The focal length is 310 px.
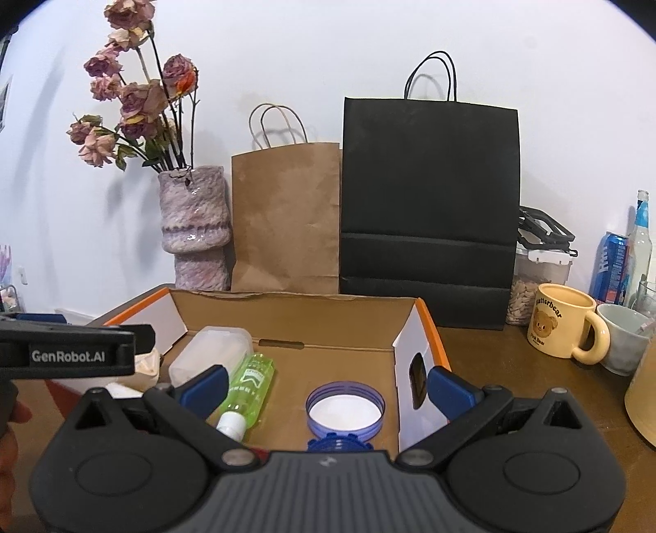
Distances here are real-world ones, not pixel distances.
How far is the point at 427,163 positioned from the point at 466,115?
9.4 centimetres

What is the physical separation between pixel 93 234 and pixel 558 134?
46.27 inches

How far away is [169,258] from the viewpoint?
2.140 ft

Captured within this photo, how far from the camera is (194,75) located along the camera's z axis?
29.1cm

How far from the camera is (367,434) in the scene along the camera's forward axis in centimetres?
22.5

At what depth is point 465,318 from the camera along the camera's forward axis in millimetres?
419

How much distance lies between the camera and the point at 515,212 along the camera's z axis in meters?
0.353

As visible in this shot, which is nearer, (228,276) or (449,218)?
(449,218)

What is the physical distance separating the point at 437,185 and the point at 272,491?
0.410 meters

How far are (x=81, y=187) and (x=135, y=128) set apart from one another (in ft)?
1.824

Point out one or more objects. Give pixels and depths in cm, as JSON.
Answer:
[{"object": "white cap", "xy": [232, 425], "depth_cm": 21.5}]

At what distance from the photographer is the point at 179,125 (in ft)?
1.286

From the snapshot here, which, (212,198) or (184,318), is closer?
(184,318)

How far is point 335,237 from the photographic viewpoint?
475 millimetres

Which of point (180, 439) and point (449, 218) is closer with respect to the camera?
point (180, 439)

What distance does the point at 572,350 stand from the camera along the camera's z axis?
1.017 feet

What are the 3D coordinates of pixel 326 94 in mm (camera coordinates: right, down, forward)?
(-5, -360, 457)

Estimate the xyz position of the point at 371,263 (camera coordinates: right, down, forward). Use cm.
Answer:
(6.0, -4.6, 43.1)
